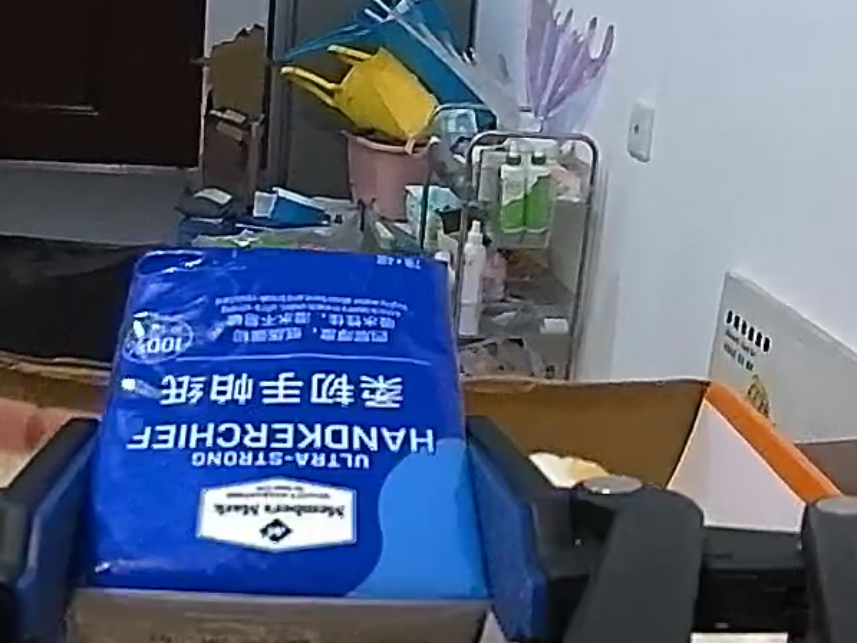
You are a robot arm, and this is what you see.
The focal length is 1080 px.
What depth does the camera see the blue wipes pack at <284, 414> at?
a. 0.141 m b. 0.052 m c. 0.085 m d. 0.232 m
a
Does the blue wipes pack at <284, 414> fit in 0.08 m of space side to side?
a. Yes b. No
a
